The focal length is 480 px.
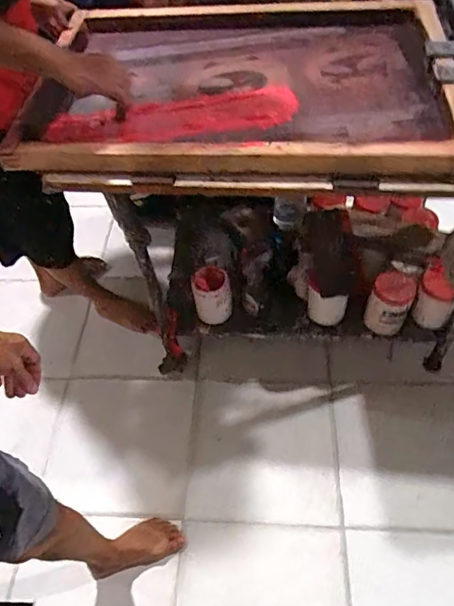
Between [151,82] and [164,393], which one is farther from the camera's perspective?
[164,393]

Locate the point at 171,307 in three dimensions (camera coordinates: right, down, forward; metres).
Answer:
(-0.171, 0.013, 1.469)

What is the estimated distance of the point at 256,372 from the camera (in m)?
1.46

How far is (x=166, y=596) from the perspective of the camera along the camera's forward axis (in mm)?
1129

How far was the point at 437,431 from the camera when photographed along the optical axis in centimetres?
134.6

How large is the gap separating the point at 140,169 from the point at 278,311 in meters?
0.64

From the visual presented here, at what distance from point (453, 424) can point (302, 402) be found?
0.42m

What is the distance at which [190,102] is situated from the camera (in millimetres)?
1065

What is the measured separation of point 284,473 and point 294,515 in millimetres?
108

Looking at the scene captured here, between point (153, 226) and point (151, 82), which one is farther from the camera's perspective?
point (153, 226)

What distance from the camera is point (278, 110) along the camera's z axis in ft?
3.33

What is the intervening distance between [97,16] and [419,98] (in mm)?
833

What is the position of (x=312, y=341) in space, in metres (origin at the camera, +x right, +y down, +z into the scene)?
(0.240, 0.108, 1.368)

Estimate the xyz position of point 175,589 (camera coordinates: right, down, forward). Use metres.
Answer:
(-0.121, 0.676, 1.136)

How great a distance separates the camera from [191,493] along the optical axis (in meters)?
1.28

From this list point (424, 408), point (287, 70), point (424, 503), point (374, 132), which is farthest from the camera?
point (424, 408)

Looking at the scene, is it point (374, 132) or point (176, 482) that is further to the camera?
point (176, 482)

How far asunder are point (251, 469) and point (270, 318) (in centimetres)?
41.9

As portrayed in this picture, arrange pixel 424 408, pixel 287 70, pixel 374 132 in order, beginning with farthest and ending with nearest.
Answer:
pixel 424 408 > pixel 287 70 > pixel 374 132

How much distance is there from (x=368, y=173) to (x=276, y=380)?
758mm

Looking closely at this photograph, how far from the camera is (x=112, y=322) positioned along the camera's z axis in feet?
5.39

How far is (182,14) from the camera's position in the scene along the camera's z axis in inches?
49.05

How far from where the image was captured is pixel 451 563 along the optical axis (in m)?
1.15
